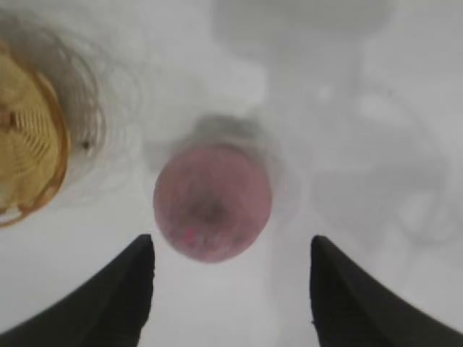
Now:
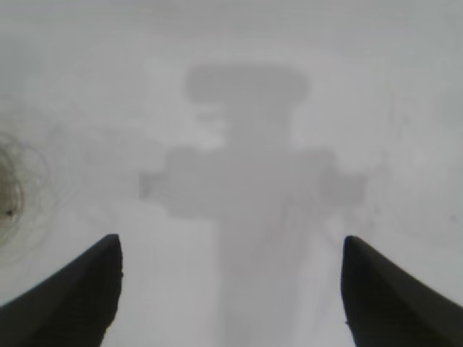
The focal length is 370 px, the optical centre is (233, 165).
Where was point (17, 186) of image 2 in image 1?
[99, 113]
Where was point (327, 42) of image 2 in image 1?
out of view
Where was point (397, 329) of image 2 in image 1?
on the gripper
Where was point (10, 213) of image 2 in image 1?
[86, 145]
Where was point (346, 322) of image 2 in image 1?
on the gripper
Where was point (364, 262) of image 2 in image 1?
on the gripper
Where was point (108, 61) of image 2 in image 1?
out of view
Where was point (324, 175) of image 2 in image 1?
out of view
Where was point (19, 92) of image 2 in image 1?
out of view
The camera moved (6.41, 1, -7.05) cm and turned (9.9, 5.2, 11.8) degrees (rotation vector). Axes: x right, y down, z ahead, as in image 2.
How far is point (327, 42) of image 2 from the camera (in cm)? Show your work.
Same point in image 1: out of view, so can't triangulate
Depth ≈ 28.0 cm
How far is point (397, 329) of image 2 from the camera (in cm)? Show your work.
Same point in image 1: it moves with the camera, so can't triangulate
Depth ≈ 7.8 cm
